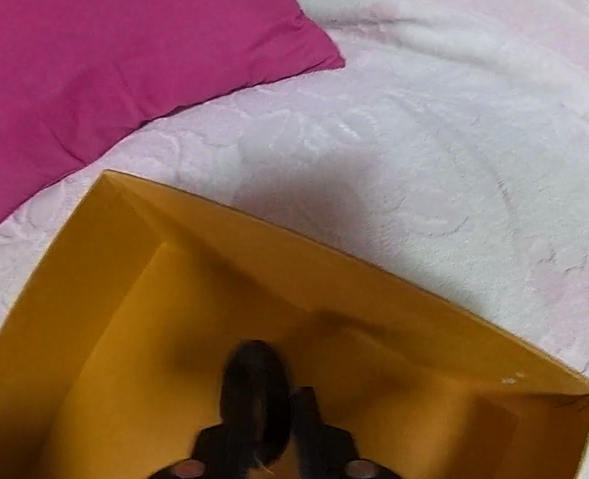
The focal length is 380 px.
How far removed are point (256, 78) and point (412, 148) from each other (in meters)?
0.136

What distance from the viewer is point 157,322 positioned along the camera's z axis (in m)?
0.170

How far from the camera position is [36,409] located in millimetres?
138

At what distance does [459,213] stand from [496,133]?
0.094 metres

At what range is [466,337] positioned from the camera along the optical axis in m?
0.102

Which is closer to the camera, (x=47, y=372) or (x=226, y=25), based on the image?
(x=47, y=372)

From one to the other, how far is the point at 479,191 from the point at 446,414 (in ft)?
0.436

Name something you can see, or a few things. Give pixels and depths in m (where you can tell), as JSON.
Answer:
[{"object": "blurred black ring-shaped band", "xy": [256, 387]}, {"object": "magenta pillow", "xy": [78, 48], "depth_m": 0.207}, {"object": "blanket", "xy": [478, 172], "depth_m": 0.216}, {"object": "open yellow cardboard box", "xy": [115, 307], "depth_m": 0.174}]

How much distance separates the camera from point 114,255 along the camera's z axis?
16.3 cm

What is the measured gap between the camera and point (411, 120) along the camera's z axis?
0.250m

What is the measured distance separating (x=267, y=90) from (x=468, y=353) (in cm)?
24.6

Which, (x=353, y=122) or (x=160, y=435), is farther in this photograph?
(x=353, y=122)

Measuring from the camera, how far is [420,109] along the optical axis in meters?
0.258

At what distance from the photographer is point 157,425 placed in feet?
0.471

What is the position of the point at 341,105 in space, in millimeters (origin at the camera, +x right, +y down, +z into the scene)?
(35, -99, 265)

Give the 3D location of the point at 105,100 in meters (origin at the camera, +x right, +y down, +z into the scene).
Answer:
(-0.128, -0.101, 0.228)

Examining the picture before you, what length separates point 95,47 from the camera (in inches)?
8.35

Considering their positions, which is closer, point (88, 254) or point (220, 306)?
point (88, 254)
